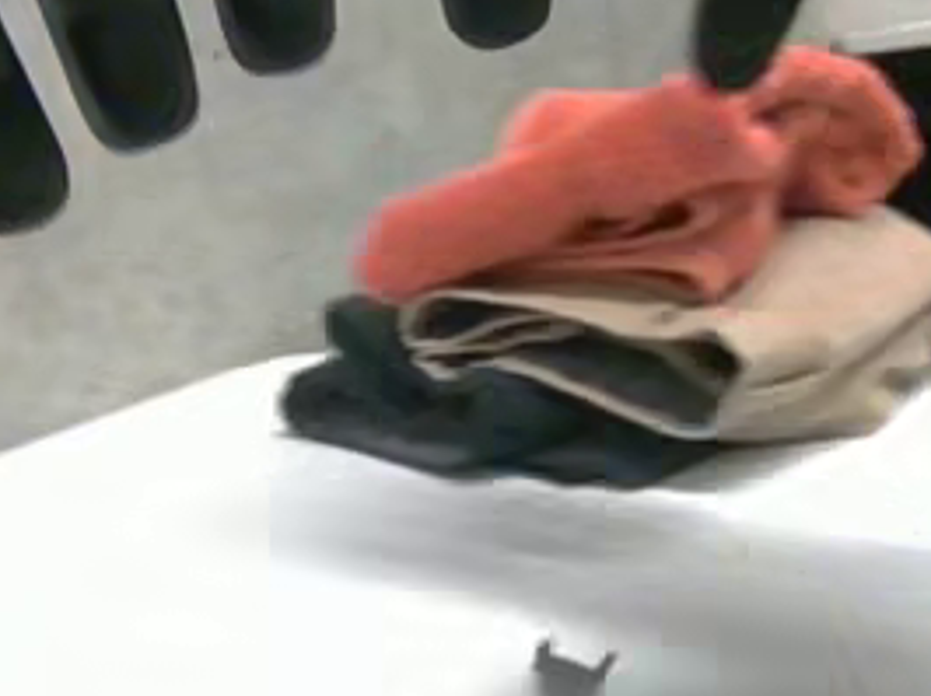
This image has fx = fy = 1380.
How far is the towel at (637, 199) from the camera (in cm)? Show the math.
True size ≈ 8.3 cm
Endpoints: (618, 94), (654, 293)
Size in the image = sqrt((654 - 618)^2 + (293 - 94)^2) = 202 px
Depth = focal length * true size / size in the image = 1380 * 8.3 / 202 = 56.7 cm
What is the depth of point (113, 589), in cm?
53.3
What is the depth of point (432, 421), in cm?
62.6
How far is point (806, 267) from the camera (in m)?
0.581
